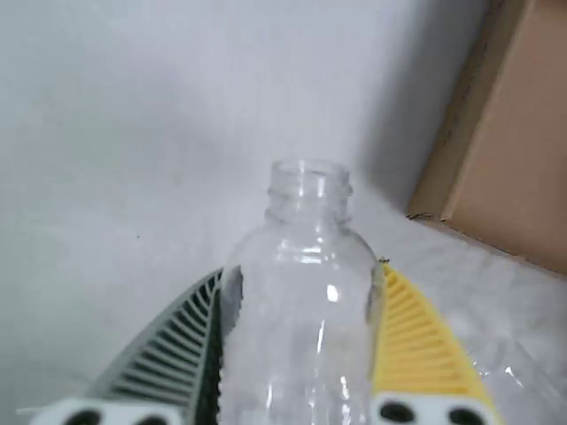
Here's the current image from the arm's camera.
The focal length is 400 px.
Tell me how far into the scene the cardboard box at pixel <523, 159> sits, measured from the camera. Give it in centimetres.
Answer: It's about 20.8 cm away.
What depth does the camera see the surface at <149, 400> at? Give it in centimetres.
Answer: It's about 8.0 cm away.
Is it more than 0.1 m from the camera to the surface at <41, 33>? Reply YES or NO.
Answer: YES
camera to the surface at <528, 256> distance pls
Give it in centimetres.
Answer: The depth is 20.9 cm.
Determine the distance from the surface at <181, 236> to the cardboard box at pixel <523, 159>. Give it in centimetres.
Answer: About 18.5 cm.
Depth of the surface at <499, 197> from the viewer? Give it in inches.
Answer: The camera is 8.2 in from the surface at <499, 197>.
